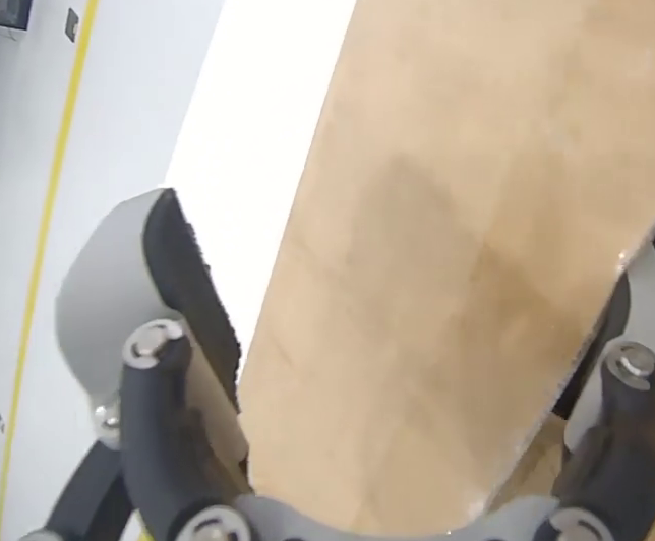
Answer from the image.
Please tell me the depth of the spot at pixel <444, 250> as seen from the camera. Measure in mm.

125 millimetres.

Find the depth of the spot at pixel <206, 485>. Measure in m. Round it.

0.07 metres.

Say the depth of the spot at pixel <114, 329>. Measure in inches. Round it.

4 inches.

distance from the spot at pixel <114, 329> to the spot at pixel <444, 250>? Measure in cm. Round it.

8 centimetres.

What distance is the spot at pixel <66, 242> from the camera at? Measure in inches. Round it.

93 inches.

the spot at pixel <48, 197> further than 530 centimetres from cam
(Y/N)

N.

